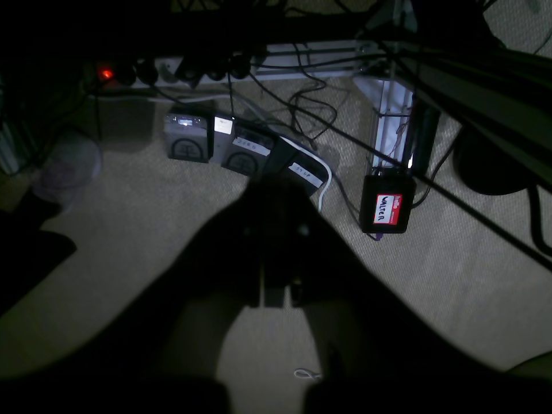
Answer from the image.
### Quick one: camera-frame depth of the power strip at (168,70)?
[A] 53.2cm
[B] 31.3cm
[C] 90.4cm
[A] 53.2cm

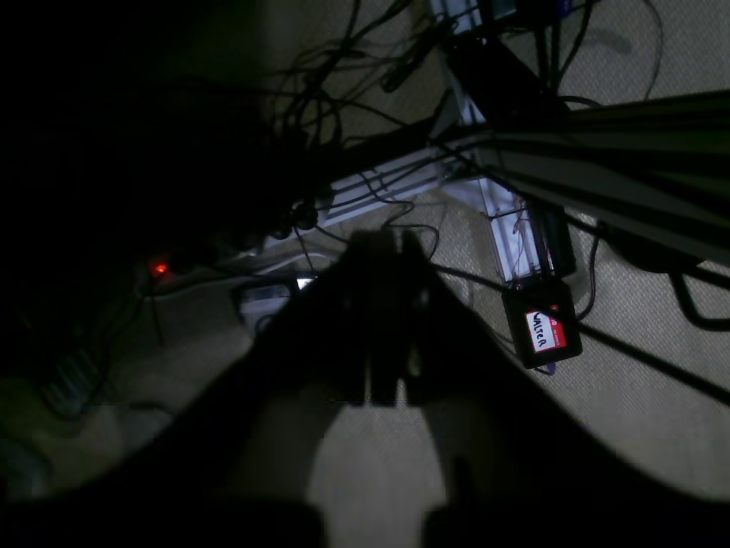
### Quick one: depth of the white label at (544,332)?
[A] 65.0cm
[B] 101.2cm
[A] 65.0cm

